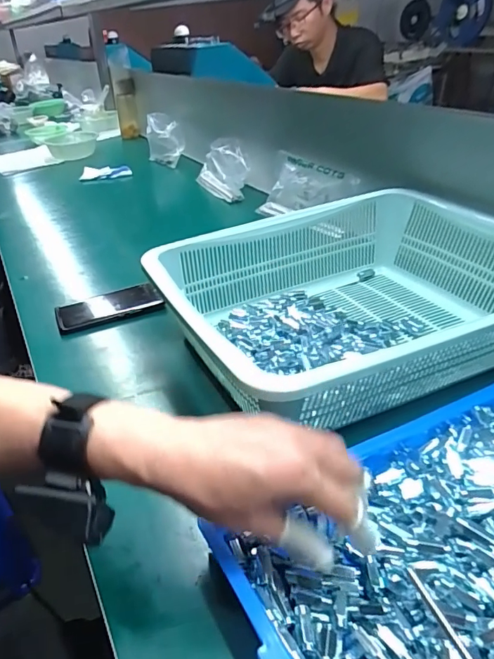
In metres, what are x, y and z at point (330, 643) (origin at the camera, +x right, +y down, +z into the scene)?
(0.050, 0.205, 0.309)

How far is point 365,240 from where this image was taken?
742 millimetres

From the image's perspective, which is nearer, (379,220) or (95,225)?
(379,220)

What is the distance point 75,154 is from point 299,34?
891 mm

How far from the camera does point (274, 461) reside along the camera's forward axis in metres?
0.291

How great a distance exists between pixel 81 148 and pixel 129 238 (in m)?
0.330

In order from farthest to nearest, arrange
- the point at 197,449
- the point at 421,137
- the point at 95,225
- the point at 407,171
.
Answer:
the point at 95,225, the point at 407,171, the point at 421,137, the point at 197,449

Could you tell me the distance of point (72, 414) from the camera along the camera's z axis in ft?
0.969

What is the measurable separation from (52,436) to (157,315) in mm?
399

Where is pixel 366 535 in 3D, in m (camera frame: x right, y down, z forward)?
(0.074, 0.136, 0.318)

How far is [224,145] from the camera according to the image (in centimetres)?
115.2

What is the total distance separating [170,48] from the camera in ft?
4.853

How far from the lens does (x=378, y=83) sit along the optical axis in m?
1.602

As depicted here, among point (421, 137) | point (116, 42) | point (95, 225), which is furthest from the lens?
point (116, 42)

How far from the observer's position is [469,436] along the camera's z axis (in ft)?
1.430

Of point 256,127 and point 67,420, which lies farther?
point 256,127

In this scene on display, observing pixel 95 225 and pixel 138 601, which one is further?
pixel 95 225

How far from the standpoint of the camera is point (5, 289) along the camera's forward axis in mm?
1402

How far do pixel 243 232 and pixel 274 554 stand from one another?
415mm

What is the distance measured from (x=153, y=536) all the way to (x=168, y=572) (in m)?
0.033

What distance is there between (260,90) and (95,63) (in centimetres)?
134.3

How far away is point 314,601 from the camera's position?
13.01 inches

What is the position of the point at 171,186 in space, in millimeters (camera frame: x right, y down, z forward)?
(-235, -418, 1340)
